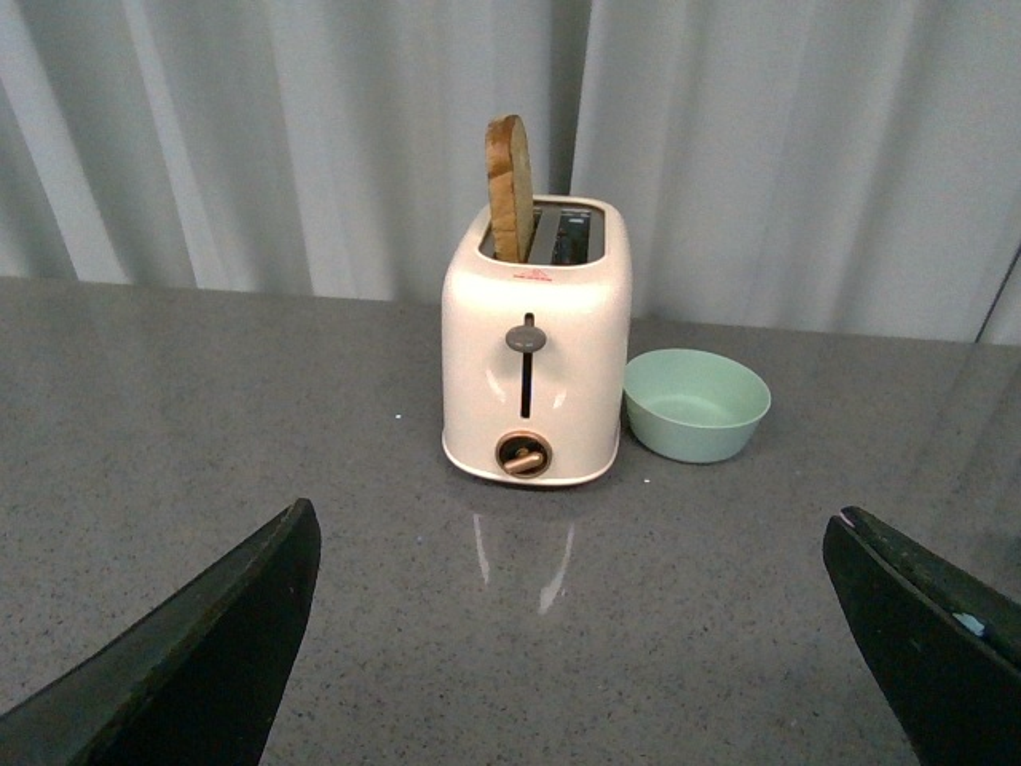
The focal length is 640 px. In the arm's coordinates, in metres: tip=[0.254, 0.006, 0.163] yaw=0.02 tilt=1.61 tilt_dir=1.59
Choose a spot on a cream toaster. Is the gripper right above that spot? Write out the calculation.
Cream toaster: pixel (536, 327)
Going straight down, the gripper lands: below the image
Gap right in the image: about 0.009 m
Gap up in the image: about 0.270 m
Image right, in the arm's axes = (cos(yaw), sin(yaw)) = (cos(0.02), sin(0.02)) = (1.000, 0.020)
Image up, in the arm's axes = (-sin(yaw), cos(yaw)) = (-0.020, 1.000)
Move = gap right * image right + gap up * image up = 0.009 * (1.000, 0.020) + 0.270 * (-0.020, 1.000) = (0.004, 0.270) m
New position = tip + move = (0.254, 0.006) + (0.004, 0.270) = (0.258, 0.276) m
Distance to move = sqrt(0.004^2 + 0.270^2) = 0.270 m
Lined up (within 0.02 m)? 0.270 >= 0.02, so no
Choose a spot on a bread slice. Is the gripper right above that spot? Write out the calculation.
Bread slice: pixel (508, 168)
Going straight down, the gripper lands: below the image
Gap right in the image: about -0.010 m
Gap up in the image: about 0.349 m
Image right, in the arm's axes = (cos(yaw), sin(yaw)) = (cos(0.02), sin(0.02)) = (1.000, 0.020)
Image up, in the arm's axes = (-sin(yaw), cos(yaw)) = (-0.020, 1.000)
Move = gap right * image right + gap up * image up = -0.010 * (1.000, 0.020) + 0.349 * (-0.020, 1.000) = (-0.017, 0.349) m
New position = tip + move = (0.254, 0.006) + (-0.017, 0.349) = (0.237, 0.355) m
Distance to move = sqrt((-0.017)^2 + 0.349^2) = 0.349 m
Lined up (within 0.02 m)? 0.349 >= 0.02, so no
